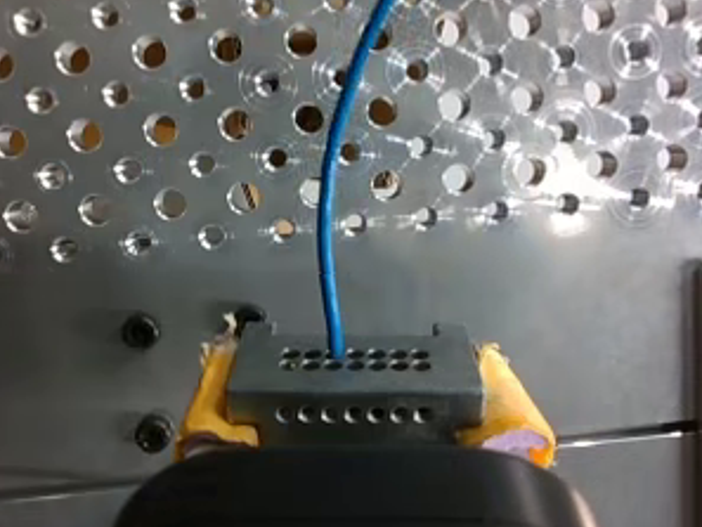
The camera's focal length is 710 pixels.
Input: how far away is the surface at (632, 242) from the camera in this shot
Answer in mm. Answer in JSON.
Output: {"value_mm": 205}
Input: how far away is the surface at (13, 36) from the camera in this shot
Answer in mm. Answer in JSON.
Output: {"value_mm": 186}
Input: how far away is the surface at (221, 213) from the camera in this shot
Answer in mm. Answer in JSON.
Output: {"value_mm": 196}
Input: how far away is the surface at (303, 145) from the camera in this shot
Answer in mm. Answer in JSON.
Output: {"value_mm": 195}
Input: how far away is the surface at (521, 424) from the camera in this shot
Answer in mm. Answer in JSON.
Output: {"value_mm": 118}
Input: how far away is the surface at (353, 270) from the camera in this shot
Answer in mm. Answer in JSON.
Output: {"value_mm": 201}
